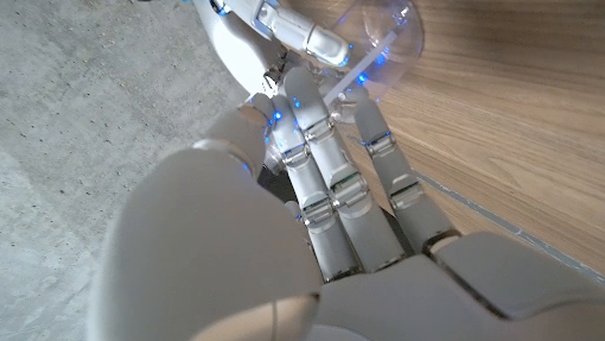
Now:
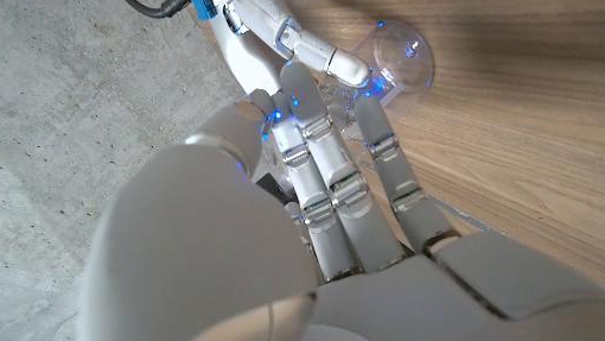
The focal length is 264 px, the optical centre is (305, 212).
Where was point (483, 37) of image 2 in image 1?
[456, 21]
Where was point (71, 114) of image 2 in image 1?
[63, 93]
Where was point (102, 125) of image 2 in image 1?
[95, 103]
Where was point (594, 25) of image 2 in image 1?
[549, 16]
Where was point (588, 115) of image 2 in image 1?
[547, 99]
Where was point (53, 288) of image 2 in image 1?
[60, 264]
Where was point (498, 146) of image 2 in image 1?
[474, 125]
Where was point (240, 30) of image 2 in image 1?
[223, 10]
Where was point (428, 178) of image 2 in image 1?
[414, 155]
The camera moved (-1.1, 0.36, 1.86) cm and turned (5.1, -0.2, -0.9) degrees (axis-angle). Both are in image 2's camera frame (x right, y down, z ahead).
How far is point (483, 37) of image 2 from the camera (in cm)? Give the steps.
Same point in image 1: (456, 21)
Lens distortion: small, but non-square pixels can throw off triangulation
Depth ≈ 17.9 cm
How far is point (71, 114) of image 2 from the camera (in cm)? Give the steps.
Same point in image 1: (63, 93)
Lens distortion: small, but non-square pixels can throw off triangulation
Depth ≈ 60.5 cm
